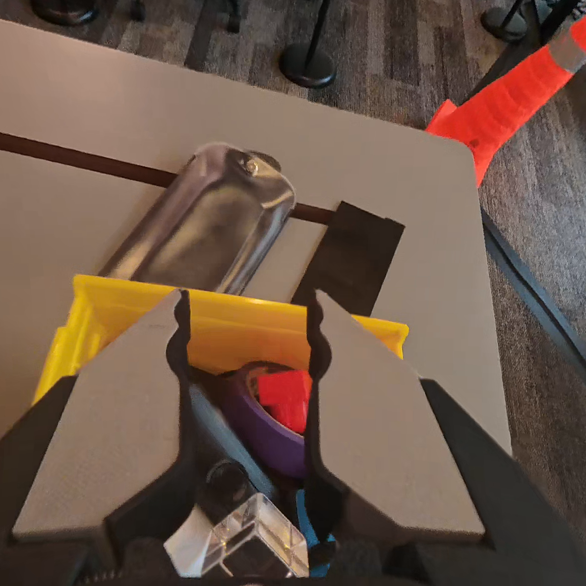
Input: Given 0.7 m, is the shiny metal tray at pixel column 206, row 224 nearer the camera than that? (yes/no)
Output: yes
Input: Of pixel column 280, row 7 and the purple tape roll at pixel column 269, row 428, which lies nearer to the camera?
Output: purple tape roll at pixel column 269, row 428
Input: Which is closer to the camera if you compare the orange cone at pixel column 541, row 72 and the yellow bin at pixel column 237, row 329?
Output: yellow bin
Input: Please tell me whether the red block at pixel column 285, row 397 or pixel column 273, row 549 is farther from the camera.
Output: red block at pixel column 285, row 397
